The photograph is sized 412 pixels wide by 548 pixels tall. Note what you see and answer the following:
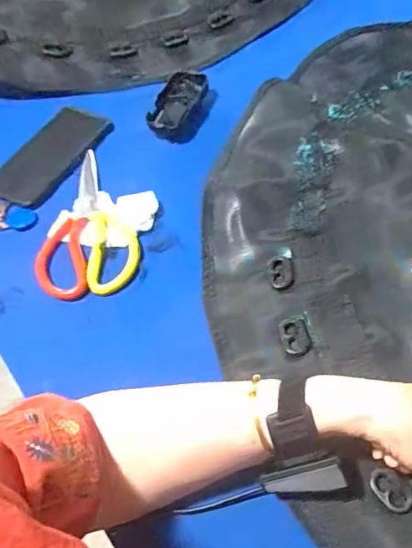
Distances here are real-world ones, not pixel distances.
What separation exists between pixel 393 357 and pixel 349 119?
12.35 inches

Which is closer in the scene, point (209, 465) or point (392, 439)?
point (392, 439)

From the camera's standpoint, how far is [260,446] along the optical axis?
1.180 feet

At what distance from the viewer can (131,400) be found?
0.399 metres

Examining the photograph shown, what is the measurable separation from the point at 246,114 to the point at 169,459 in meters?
0.461

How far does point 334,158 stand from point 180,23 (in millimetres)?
401

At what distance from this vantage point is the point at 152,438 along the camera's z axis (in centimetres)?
38.4

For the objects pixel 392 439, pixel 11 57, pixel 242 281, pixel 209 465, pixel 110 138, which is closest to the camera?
pixel 392 439

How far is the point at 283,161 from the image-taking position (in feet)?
1.921

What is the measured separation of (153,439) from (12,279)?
0.932 feet

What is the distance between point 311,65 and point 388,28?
13.5cm

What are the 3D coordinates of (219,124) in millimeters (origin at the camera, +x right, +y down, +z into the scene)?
(24, -194, 686)

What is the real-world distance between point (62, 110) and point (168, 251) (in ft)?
0.999

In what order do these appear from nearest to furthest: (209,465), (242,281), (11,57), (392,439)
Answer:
1. (392,439)
2. (209,465)
3. (242,281)
4. (11,57)

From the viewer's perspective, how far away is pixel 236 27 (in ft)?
2.662

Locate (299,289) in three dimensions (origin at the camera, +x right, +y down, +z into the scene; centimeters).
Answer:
(9.8, 1.8, 50.4)

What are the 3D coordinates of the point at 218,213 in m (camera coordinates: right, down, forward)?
(0.017, -0.065, 0.575)

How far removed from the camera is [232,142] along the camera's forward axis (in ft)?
2.089

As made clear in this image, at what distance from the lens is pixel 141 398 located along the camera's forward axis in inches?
15.70

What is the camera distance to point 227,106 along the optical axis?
2.301 feet

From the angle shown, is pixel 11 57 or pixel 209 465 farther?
pixel 11 57

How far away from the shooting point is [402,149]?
22.54 inches
